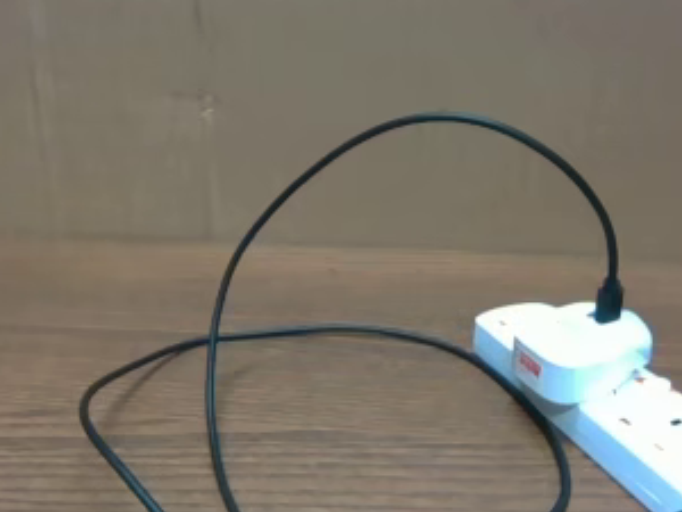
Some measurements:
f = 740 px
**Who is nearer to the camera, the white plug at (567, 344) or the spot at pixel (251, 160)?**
the white plug at (567, 344)

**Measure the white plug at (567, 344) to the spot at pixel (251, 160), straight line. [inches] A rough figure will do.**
~13 inches

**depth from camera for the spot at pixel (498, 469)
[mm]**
~379 millimetres

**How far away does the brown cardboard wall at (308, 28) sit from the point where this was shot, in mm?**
~580 millimetres

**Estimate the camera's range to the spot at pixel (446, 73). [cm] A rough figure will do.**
~58 centimetres

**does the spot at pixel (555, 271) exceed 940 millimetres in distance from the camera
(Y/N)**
N

